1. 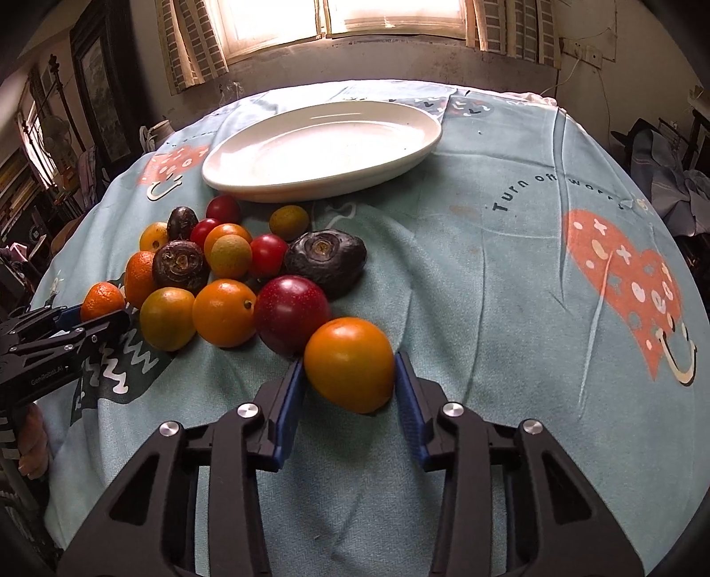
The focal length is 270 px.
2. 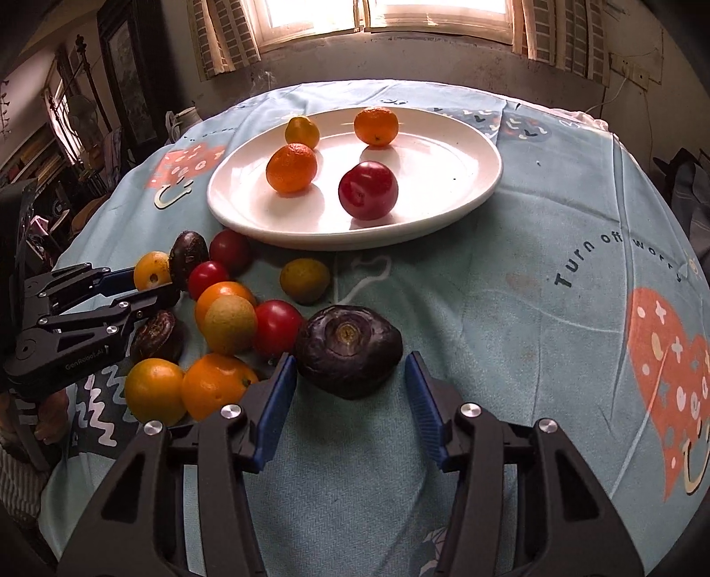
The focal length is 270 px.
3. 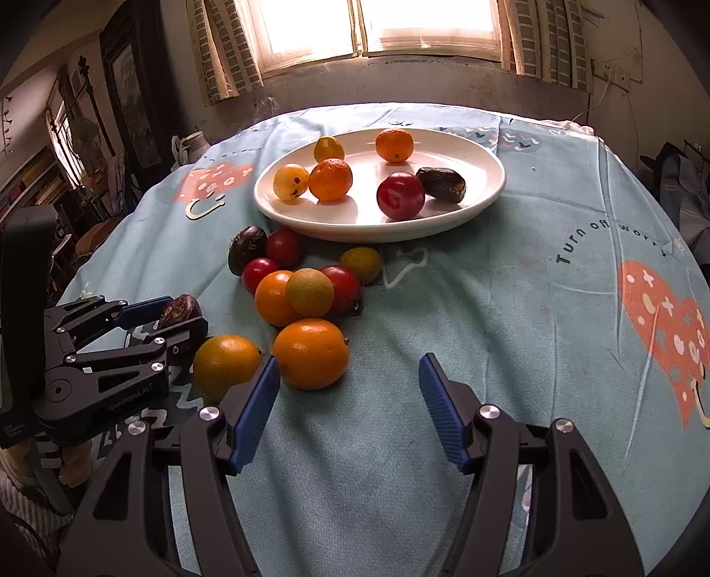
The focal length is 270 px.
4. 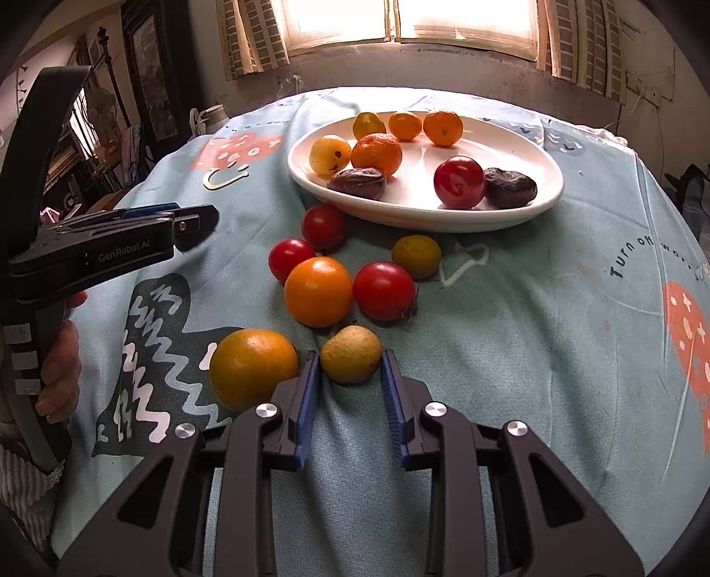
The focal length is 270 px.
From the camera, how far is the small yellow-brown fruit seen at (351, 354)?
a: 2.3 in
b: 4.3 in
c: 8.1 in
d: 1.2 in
b: 4.3 in
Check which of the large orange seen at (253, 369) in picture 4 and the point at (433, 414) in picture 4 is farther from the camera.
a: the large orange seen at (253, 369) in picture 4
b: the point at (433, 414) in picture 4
a: the large orange seen at (253, 369) in picture 4
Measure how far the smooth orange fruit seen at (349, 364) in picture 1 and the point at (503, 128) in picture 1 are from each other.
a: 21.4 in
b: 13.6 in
b: 13.6 in
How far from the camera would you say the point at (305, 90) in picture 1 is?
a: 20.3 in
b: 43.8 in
a: 20.3 in
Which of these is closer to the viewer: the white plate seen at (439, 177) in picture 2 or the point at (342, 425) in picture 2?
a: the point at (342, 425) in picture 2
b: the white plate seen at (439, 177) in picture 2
a: the point at (342, 425) in picture 2
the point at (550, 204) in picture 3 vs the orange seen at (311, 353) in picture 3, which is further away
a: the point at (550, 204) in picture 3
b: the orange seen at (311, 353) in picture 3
a: the point at (550, 204) in picture 3
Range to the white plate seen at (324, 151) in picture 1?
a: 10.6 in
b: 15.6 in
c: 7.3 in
a: 10.6 in
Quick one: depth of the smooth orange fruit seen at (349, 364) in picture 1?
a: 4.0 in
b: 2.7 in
a: 4.0 in
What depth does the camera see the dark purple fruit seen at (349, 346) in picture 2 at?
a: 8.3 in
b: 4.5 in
b: 4.5 in
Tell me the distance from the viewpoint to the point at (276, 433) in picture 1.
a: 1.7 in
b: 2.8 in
b: 2.8 in
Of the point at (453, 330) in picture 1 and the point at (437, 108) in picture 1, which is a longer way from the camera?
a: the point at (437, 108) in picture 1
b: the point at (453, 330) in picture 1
a: the point at (437, 108) in picture 1
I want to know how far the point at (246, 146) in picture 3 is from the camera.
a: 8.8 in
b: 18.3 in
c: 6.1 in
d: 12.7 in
b: 18.3 in
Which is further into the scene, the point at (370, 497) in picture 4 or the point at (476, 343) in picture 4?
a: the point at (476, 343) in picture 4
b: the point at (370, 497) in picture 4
a: the point at (476, 343) in picture 4
